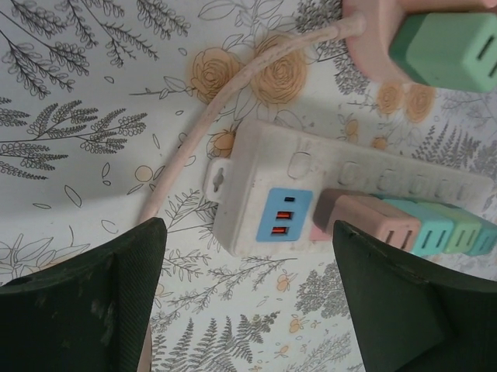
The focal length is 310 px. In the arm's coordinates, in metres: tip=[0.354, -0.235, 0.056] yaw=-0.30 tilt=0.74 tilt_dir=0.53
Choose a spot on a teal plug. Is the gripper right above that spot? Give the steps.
Teal plug: at (444, 49)
Spot straight below the gripper: (227, 209)
Gap right in the picture ≈ 0.100 m
Gap up in the picture ≈ 0.081 m
Picture right, in the arm's axes = (cos(yaw), sin(yaw)) = (cos(-0.30), sin(-0.30)) = (0.955, -0.296)
Picture up, in the arm's axes = (-sin(yaw), cos(yaw)) = (0.296, 0.955)
Move = gap right × picture right + gap up × picture up = 0.100 × (0.955, -0.296) + 0.081 × (0.296, 0.955) = (0.119, 0.048) m
Goal = tip + move = (0.354, -0.235) + (0.119, 0.048) = (0.473, -0.187) m
Length of the move = √(0.119² + 0.048²) = 0.128 m
Lined up (within 0.02 m)? 0.128 ≥ 0.02, so no
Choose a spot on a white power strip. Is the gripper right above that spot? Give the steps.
White power strip: at (273, 156)
Spot straight below the gripper: (227, 209)
Gap right in the picture ≈ 0.025 m
Gap up in the picture ≈ 0.029 m
Picture right, in the arm's axes = (cos(yaw), sin(yaw)) = (cos(-0.30), sin(-0.30)) = (0.955, -0.296)
Picture up, in the arm's axes = (-sin(yaw), cos(yaw)) = (0.296, 0.955)
Move = gap right × picture right + gap up × picture up = 0.025 × (0.955, -0.296) + 0.029 × (0.296, 0.955) = (0.032, 0.020) m
Goal = tip + move = (0.354, -0.235) + (0.032, 0.020) = (0.386, -0.215) m
Length of the move = √(0.032² + 0.020²) = 0.038 m
Lined up (within 0.02 m)? 0.038 ≥ 0.02, so no
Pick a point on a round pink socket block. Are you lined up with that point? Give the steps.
Round pink socket block: at (385, 15)
Spot straight below the gripper: (227, 209)
Gap right in the picture ≈ 0.096 m
Gap up in the picture ≈ 0.101 m
Picture right, in the arm's axes = (cos(yaw), sin(yaw)) = (cos(-0.30), sin(-0.30)) = (0.955, -0.296)
Picture up, in the arm's axes = (-sin(yaw), cos(yaw)) = (0.296, 0.955)
Move = gap right × picture right + gap up × picture up = 0.096 × (0.955, -0.296) + 0.101 × (0.296, 0.955) = (0.122, 0.068) m
Goal = tip + move = (0.354, -0.235) + (0.122, 0.068) = (0.476, -0.167) m
Length of the move = √(0.122² + 0.068²) = 0.140 m
Lined up (within 0.02 m)? 0.140 ≥ 0.02, so no
